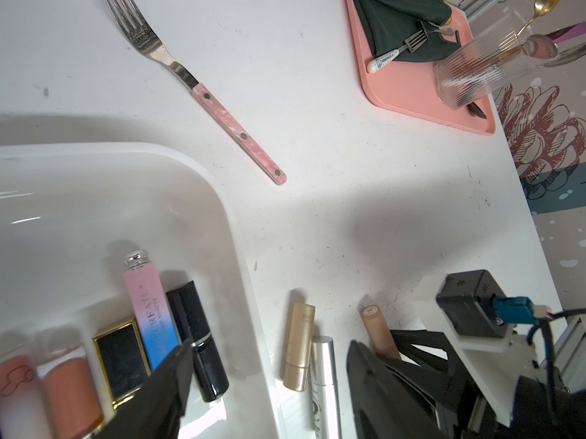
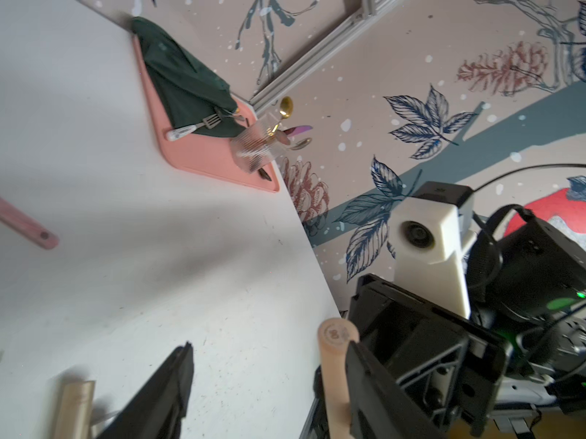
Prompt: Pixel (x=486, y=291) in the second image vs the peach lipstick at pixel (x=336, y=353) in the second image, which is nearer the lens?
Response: peach lipstick at pixel (x=336, y=353) in the second image

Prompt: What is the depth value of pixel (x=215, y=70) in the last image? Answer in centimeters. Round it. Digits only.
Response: 67

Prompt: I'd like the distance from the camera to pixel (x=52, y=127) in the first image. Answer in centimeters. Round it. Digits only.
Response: 16

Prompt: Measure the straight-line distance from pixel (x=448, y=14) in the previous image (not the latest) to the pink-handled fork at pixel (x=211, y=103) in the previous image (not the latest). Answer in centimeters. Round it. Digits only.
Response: 52

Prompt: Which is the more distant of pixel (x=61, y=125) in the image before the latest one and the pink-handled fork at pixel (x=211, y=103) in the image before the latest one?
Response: pink-handled fork at pixel (x=211, y=103) in the image before the latest one

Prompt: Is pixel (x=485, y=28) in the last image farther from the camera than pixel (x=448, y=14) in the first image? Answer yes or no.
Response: yes

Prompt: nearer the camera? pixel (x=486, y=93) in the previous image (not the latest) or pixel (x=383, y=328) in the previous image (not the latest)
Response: pixel (x=383, y=328) in the previous image (not the latest)

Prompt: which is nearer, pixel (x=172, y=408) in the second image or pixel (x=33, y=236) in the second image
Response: pixel (x=172, y=408) in the second image

